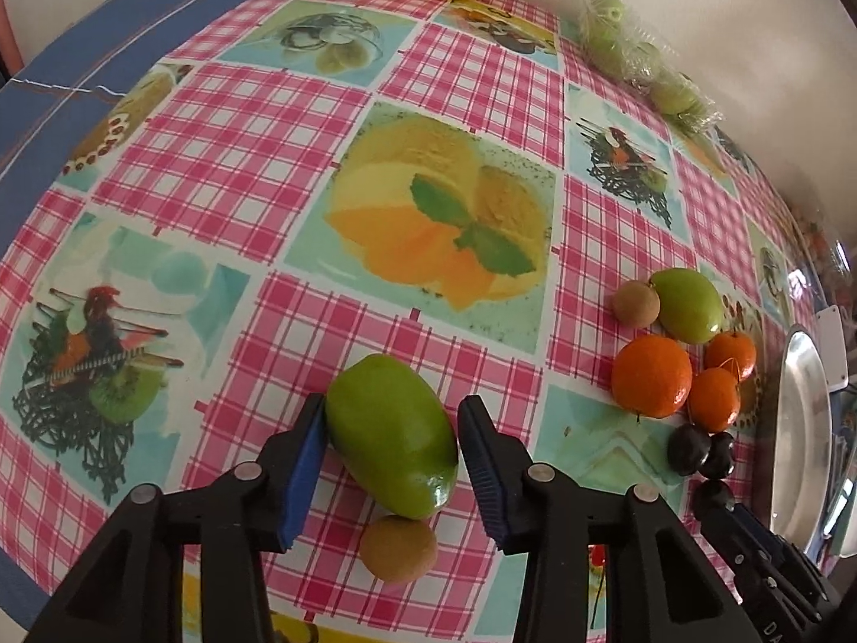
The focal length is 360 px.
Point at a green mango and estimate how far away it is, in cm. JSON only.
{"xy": [392, 436], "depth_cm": 9.5}
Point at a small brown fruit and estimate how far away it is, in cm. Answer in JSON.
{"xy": [635, 303], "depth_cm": 14.4}
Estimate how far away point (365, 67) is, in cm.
19.7
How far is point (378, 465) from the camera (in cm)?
9.4
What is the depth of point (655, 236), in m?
0.188
